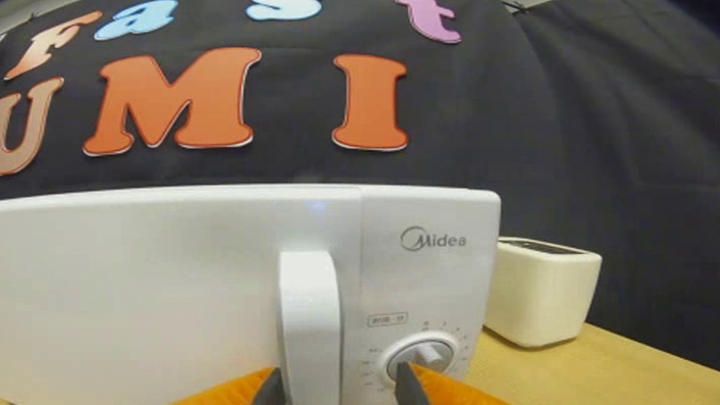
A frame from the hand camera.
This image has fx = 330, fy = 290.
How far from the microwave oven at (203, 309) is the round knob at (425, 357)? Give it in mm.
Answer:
about 106 mm
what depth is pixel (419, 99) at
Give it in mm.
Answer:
about 692 mm
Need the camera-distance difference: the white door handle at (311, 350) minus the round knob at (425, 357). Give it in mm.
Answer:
about -30 mm
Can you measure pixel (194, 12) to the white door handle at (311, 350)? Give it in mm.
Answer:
about 781 mm
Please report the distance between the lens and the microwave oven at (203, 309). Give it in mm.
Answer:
about 118 mm
